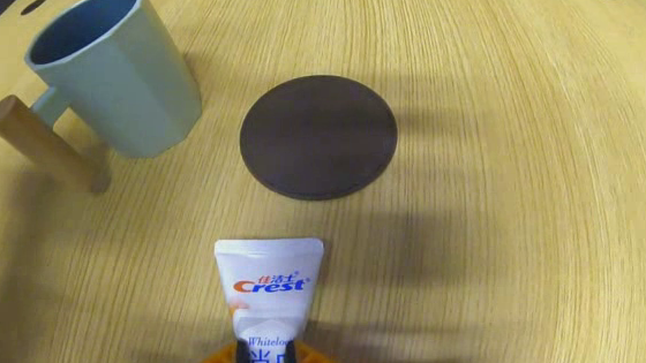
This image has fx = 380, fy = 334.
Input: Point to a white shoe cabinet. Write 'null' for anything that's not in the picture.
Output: null
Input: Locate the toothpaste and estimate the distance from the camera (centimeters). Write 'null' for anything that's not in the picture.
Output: column 265, row 300, 15.0 cm
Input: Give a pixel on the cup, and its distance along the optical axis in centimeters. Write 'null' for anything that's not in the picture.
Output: column 113, row 69, 15.6 cm
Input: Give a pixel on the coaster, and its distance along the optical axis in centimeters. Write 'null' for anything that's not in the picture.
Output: column 318, row 137, 21.2 cm
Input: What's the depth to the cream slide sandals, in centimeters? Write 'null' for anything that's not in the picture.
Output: null
